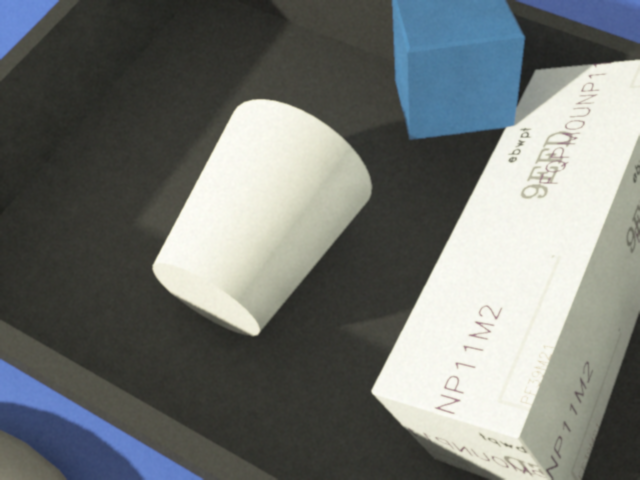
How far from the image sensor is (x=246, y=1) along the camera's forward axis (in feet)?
1.591

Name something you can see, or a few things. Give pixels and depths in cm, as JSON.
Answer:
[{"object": "cup", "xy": [261, 215], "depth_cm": 31.5}]

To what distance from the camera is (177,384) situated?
1.171 feet

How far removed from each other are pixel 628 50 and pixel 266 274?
0.758 feet

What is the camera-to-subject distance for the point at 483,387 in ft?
0.879

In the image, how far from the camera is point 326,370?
1.178ft

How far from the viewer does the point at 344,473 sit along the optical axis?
33.4 cm

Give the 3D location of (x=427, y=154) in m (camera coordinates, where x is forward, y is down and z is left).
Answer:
(0.423, -0.054, -0.067)

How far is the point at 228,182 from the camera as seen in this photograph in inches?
12.68

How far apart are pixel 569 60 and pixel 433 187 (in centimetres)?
10.5

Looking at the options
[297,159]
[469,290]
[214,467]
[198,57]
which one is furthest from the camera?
[198,57]

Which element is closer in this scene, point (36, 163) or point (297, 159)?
point (297, 159)

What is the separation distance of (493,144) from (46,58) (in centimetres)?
27.2

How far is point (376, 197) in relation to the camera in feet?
1.342

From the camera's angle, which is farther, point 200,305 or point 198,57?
point 198,57

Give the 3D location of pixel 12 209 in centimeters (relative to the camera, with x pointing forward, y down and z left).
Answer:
(41.0, -1.9, 18.7)

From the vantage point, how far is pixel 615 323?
309 mm

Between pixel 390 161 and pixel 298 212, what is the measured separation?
0.388ft
